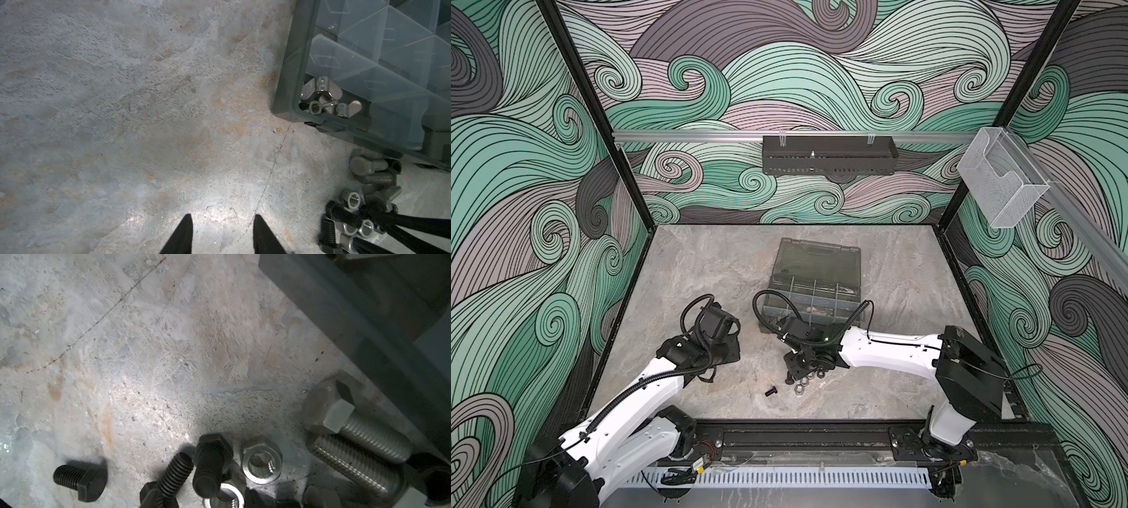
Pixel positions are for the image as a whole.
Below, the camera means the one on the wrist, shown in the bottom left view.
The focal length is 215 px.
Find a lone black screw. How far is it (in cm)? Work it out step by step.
Location: (83, 481)
Opposite edges: (54, 481), (105, 486)
Apparent size = √((105 - 54)² + (486 - 481)²) = 51 px
True size ≈ 3.3 cm
Distance = focal length · true size / apparent size = 215 · 3.3 / 51 = 13.9 cm
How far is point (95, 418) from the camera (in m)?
0.141
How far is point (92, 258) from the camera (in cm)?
12.7
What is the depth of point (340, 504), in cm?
10.7
